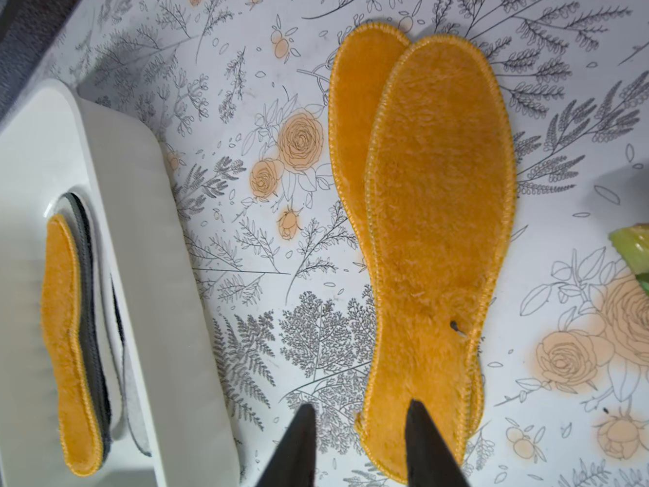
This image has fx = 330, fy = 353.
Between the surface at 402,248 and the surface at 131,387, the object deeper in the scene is the surface at 131,387.
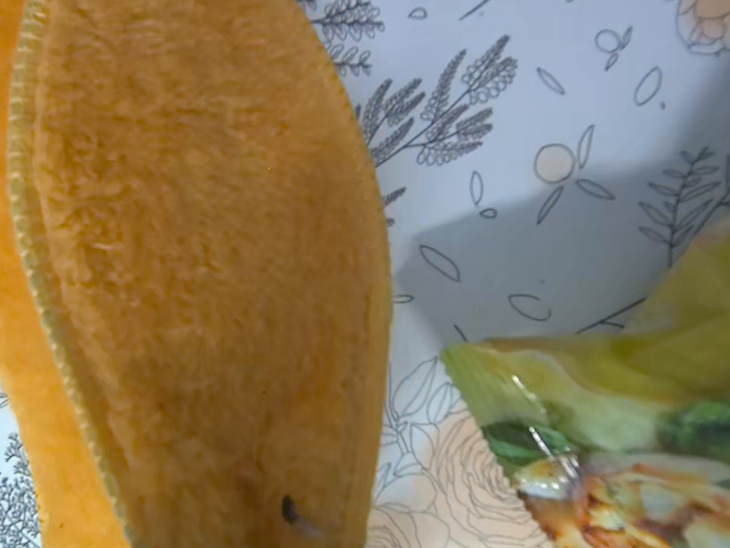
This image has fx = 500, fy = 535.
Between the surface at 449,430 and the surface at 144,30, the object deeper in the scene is the surface at 449,430.
